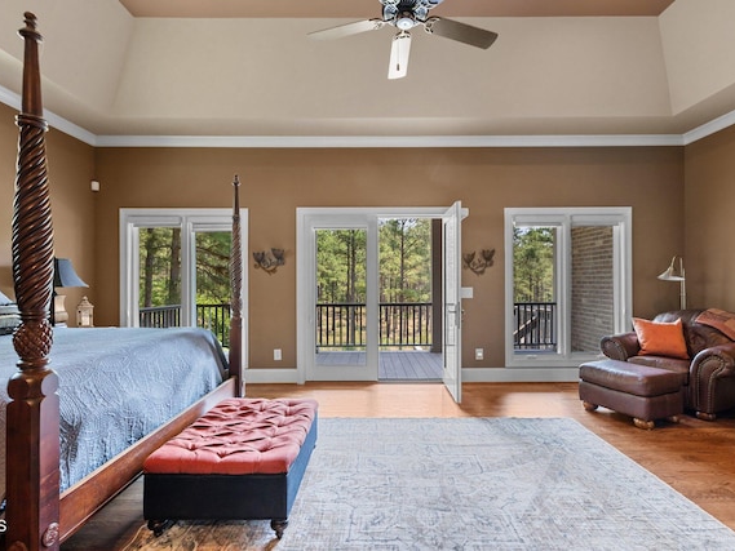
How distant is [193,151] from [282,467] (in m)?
4.52

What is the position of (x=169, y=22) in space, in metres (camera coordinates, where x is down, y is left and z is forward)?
(-2.46, 1.92, 4.32)

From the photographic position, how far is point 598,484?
2.68m

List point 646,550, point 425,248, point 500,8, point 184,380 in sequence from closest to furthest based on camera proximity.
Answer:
point 646,550, point 184,380, point 500,8, point 425,248

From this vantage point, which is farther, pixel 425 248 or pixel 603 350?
pixel 425 248

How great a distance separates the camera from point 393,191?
5.47 metres

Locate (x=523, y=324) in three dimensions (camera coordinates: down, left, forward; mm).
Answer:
(672, -2145, 5980)

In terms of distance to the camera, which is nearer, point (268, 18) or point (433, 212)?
point (268, 18)

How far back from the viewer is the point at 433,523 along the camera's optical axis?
2294 millimetres

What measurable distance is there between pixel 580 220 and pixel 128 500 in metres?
5.37

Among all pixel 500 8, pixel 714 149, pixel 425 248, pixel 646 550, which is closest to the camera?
pixel 646 550

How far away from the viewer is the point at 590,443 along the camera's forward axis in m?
3.35

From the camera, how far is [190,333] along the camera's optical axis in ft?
10.9

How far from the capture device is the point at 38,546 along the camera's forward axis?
1.54m

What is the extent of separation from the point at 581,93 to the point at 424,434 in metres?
3.85

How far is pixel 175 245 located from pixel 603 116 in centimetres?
525

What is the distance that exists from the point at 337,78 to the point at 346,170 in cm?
118

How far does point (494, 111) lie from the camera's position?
4709 mm

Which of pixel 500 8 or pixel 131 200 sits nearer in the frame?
pixel 500 8

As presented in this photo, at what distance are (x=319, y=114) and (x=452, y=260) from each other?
2.14 metres

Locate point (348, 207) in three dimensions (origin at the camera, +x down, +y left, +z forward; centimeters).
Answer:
(-85, 24, 548)

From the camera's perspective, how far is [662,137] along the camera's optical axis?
5.37 meters

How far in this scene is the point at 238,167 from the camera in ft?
18.0
